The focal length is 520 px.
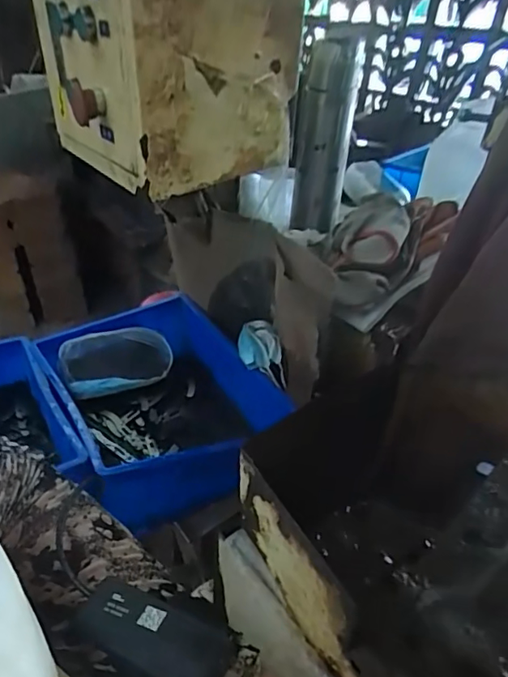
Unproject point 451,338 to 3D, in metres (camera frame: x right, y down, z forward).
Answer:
(0.189, 0.015, 0.591)

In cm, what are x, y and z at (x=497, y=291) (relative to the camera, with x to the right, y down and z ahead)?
(22.1, -2.8, 57.8)

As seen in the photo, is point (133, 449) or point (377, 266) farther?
point (133, 449)

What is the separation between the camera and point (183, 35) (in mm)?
596

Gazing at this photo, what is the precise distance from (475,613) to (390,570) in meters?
0.097

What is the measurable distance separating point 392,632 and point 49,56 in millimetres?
814

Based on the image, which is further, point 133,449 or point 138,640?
point 133,449

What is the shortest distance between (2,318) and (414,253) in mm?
1978

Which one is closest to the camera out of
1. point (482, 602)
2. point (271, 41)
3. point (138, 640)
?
point (138, 640)

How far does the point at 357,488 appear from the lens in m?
0.641

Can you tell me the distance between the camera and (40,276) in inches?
84.73

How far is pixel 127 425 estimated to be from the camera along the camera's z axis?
84.1cm

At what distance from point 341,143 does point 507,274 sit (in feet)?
1.026

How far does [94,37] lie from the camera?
0.614 m

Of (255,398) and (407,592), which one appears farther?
(255,398)

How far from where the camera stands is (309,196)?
0.834 metres

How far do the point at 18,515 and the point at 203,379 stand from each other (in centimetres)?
68.3

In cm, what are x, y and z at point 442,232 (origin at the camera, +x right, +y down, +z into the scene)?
(22.1, -11.1, 76.4)

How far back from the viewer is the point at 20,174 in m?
2.086

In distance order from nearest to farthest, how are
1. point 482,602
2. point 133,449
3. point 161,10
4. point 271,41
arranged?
point 482,602 → point 161,10 → point 271,41 → point 133,449

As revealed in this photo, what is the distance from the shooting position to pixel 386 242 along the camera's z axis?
718mm

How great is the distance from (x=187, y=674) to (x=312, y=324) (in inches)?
19.95

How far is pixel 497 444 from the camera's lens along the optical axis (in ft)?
1.802
